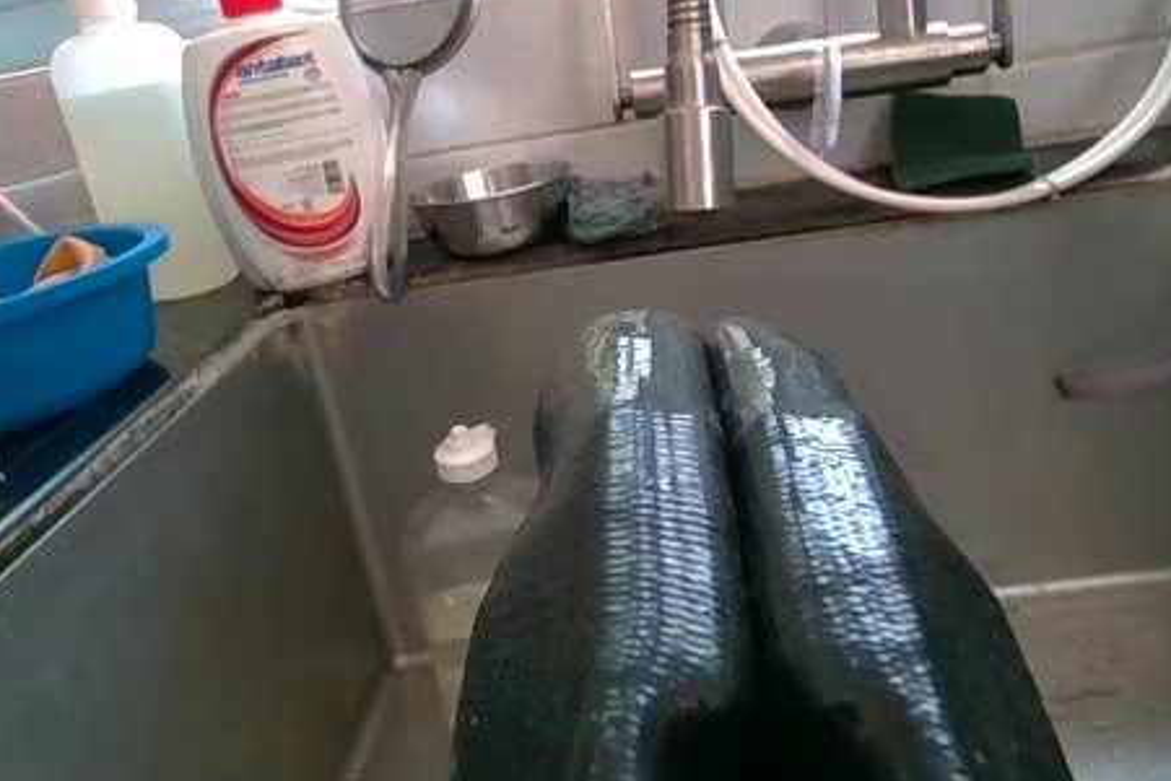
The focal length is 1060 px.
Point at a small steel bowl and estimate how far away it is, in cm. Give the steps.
Pixel: (479, 214)
Edge pixels: (421, 222), (565, 200)
Size in pixels = √((565 − 421)² + (222 − 200)²) = 146 px
Real size ≈ 7.3 cm
Depth = focal length × real size ÷ size in pixels = 1060 × 7.3 ÷ 146 = 53.0 cm
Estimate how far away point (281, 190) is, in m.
0.516
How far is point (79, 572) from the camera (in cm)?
34.8
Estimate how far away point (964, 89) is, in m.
0.541
